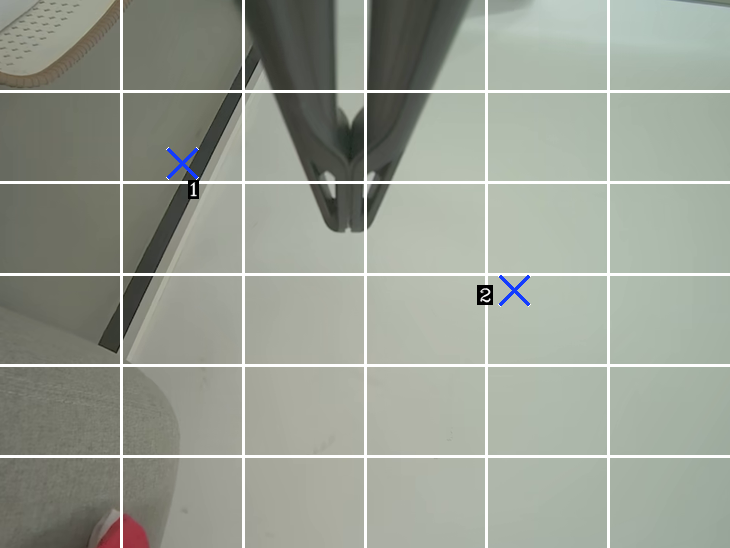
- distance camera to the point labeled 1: 77.4 cm.
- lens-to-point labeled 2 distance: 65.7 cm.
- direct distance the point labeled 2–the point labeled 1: 71.1 cm.
